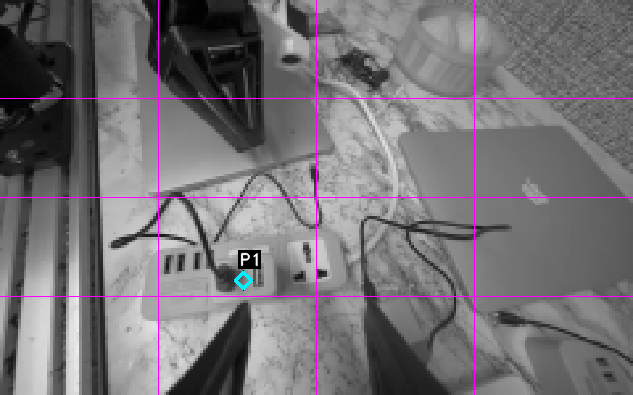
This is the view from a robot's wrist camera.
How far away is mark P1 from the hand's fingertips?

5.7 cm

